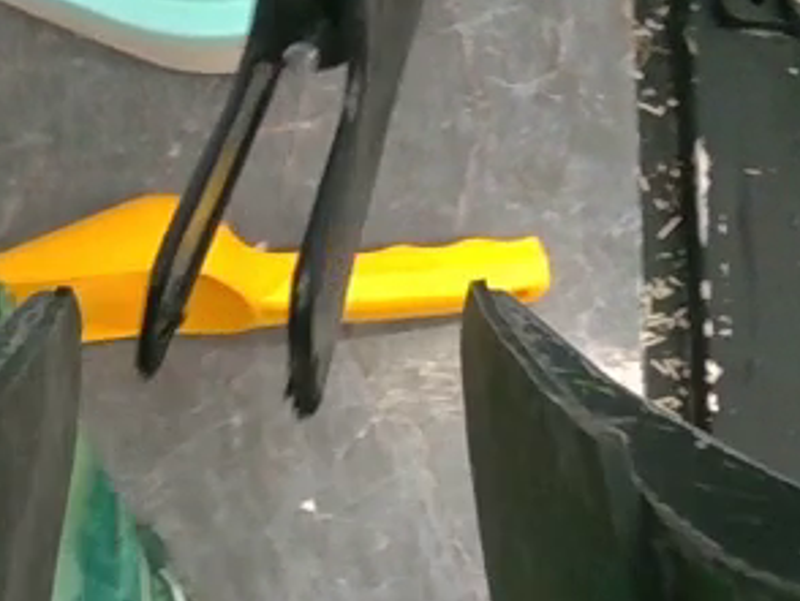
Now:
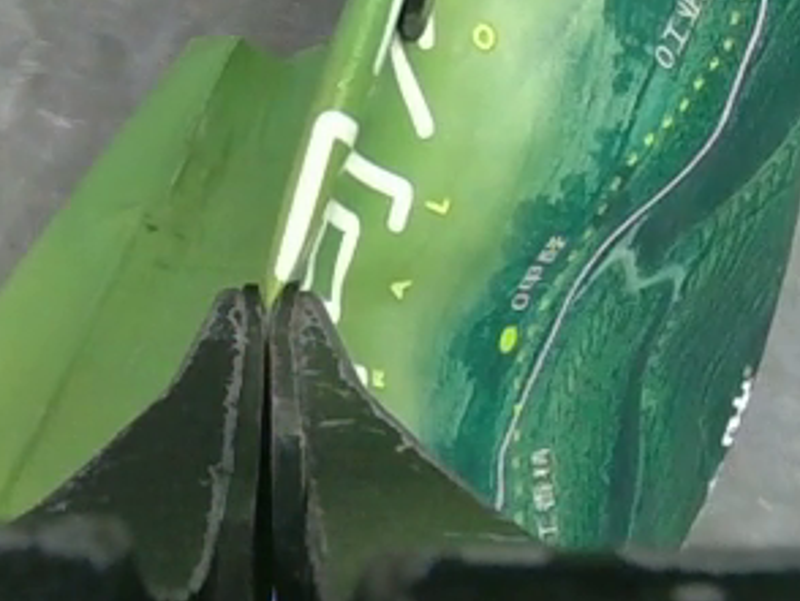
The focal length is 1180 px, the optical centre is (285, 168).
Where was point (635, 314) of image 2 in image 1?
out of view
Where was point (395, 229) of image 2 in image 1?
out of view
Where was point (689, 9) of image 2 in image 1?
out of view
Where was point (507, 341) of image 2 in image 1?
out of view
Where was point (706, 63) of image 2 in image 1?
out of view
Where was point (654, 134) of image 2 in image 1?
out of view
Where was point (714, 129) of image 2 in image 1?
out of view
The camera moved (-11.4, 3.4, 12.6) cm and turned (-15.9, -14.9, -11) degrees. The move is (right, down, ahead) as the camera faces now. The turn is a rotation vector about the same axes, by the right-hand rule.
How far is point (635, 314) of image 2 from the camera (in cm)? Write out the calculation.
In image 1: out of view, so can't triangulate
Estimated depth ≈ 21.5 cm
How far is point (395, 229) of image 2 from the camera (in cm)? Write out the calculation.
In image 1: out of view, so can't triangulate
Estimated depth ≈ 16.7 cm
